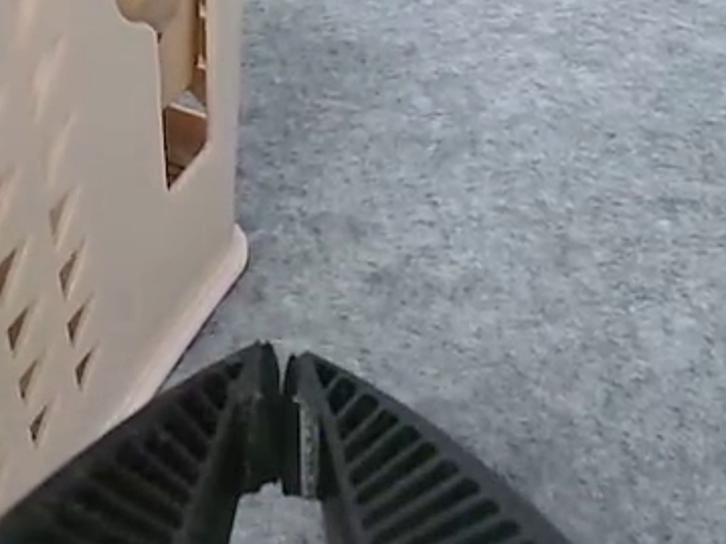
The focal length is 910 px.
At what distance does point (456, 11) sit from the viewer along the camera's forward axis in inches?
15.00

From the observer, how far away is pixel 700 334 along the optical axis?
0.881 feet

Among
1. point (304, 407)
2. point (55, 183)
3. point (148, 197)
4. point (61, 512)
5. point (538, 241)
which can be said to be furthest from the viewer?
point (538, 241)

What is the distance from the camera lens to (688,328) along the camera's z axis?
0.269 metres

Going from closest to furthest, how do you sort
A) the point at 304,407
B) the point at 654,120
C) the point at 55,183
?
the point at 304,407
the point at 55,183
the point at 654,120

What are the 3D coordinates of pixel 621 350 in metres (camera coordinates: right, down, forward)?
(0.073, 0.022, 0.263)

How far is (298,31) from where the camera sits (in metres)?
0.362

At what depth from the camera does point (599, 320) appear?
0.883 ft

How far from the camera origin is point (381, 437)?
0.363 feet

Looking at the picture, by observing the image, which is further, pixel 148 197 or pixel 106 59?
pixel 148 197

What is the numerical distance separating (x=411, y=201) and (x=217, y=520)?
0.200 m

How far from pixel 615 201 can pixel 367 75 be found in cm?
10.5

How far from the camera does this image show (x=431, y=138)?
1.055ft

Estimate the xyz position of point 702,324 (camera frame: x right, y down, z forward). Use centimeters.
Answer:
(9.9, 1.5, 27.1)

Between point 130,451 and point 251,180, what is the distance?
0.662ft

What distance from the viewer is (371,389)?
0.121 meters

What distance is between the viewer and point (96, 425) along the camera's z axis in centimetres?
22.5

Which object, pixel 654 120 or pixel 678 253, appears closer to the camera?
pixel 678 253

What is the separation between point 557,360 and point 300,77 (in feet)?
0.490

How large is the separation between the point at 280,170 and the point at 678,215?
0.133m

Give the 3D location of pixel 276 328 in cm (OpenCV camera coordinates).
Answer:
(-2.5, 1.6, 25.8)

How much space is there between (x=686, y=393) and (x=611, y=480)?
0.038 meters

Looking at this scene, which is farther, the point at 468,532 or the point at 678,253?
the point at 678,253
